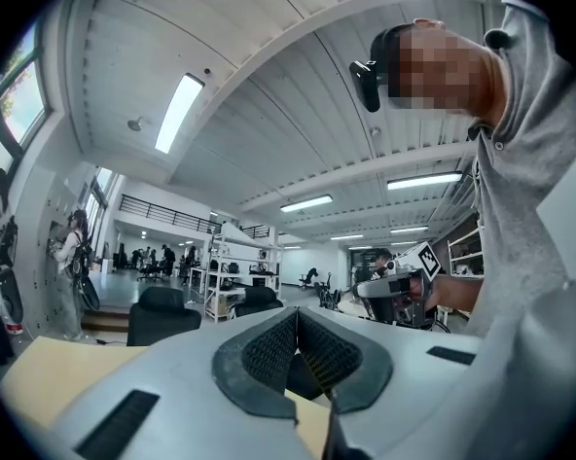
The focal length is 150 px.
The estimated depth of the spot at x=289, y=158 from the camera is 2.12 m.
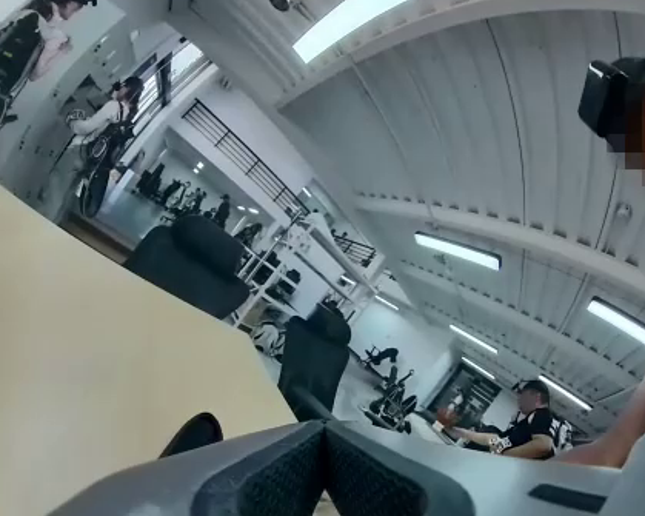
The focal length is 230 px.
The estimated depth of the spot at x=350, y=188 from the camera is 3.85 m.
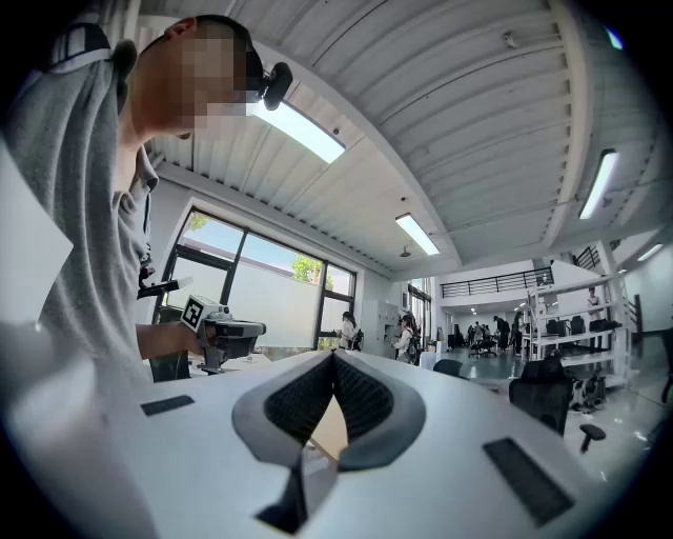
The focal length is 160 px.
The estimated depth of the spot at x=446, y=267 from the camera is 3.16 m.
